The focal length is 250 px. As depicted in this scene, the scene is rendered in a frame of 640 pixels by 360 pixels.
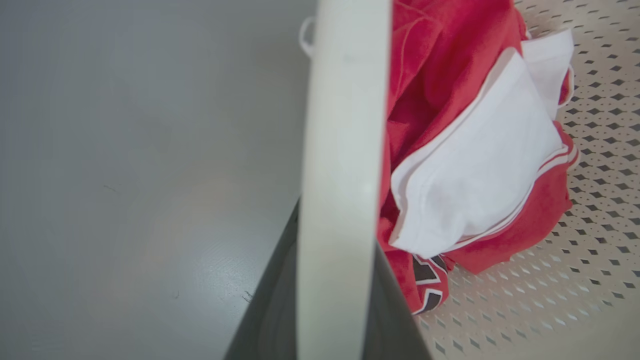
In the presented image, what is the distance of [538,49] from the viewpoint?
0.15 meters

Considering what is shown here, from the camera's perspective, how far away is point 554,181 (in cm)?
17.1
